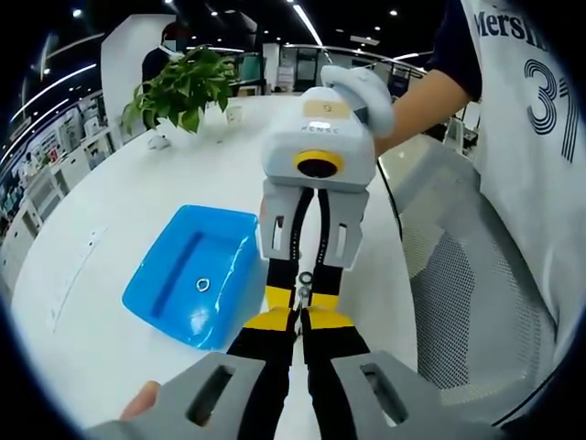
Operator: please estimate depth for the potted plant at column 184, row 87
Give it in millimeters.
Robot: About 348 millimeters
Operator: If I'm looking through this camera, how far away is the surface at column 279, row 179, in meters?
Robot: About 0.138 meters
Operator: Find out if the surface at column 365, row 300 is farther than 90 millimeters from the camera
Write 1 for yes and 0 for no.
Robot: 1
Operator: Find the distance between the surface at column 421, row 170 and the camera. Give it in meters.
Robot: About 0.315 meters
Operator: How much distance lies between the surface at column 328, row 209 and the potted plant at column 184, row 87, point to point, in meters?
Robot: About 0.502 meters
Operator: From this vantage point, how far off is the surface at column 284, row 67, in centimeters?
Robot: About 481.0 centimeters
